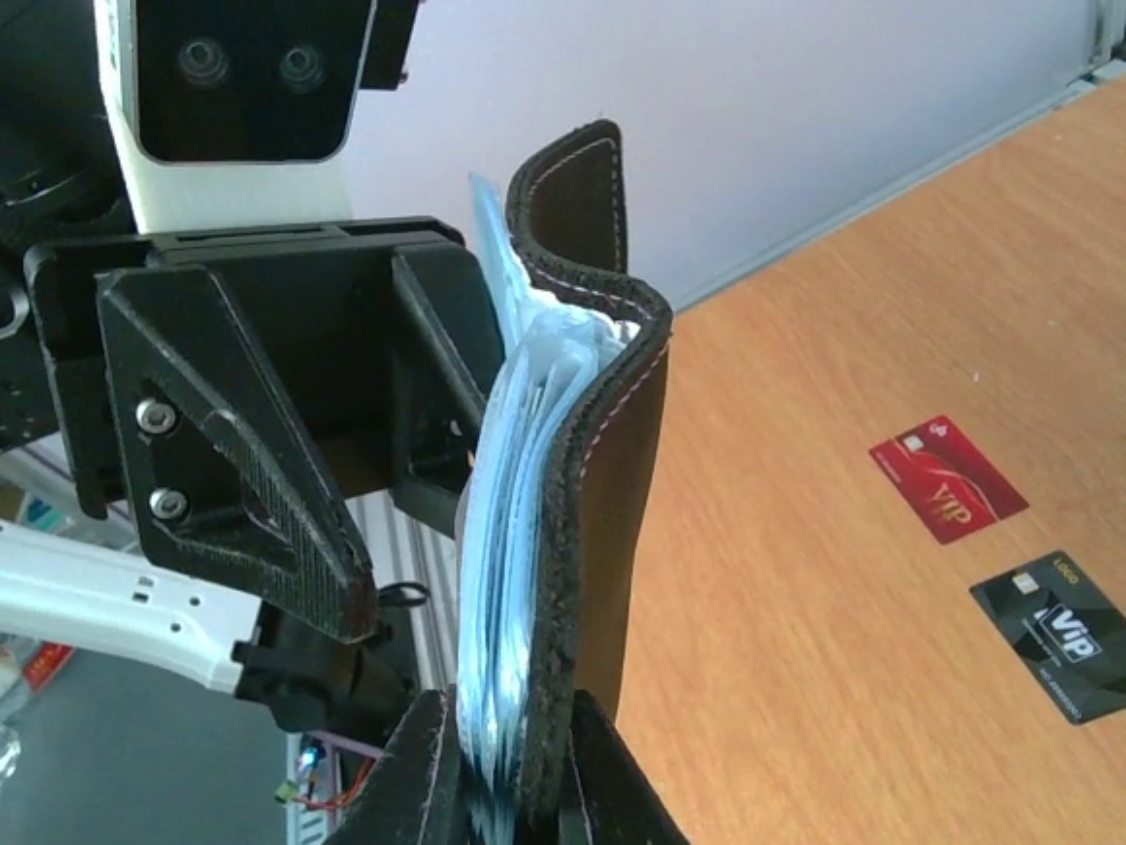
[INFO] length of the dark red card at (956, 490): 8 cm
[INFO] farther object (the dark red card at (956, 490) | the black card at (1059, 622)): the dark red card
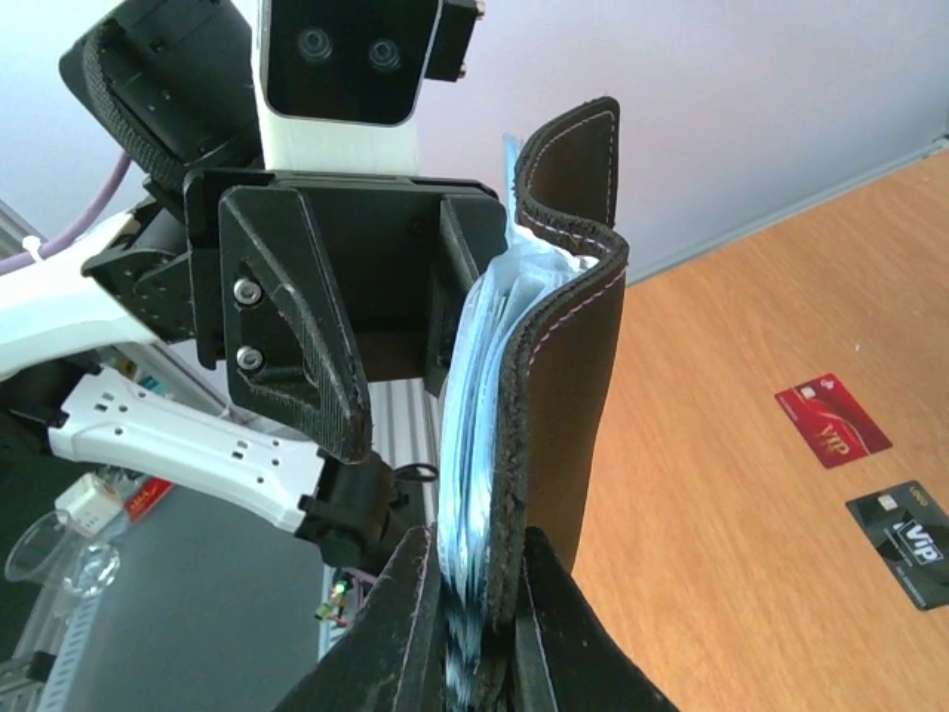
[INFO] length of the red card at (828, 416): 8 cm
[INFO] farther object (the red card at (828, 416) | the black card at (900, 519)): the red card
